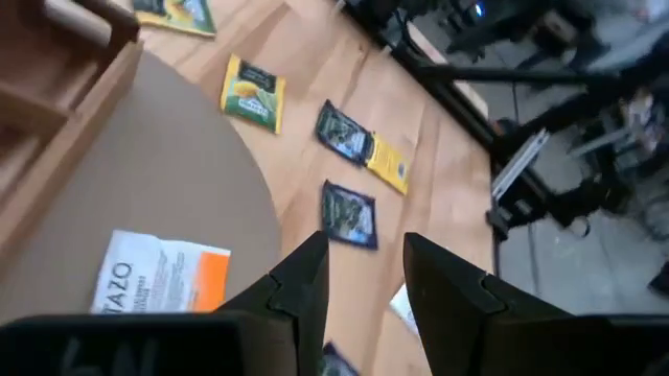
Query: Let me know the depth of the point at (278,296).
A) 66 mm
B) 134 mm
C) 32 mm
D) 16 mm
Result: A)
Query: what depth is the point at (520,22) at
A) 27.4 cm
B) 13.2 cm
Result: A)
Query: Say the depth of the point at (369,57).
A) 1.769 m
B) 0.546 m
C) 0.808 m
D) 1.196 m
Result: B)
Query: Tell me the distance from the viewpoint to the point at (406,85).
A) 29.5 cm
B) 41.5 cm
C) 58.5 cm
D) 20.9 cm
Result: C)
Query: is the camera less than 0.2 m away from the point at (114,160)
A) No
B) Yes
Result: A)
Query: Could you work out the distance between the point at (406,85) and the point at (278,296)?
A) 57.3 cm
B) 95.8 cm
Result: A)
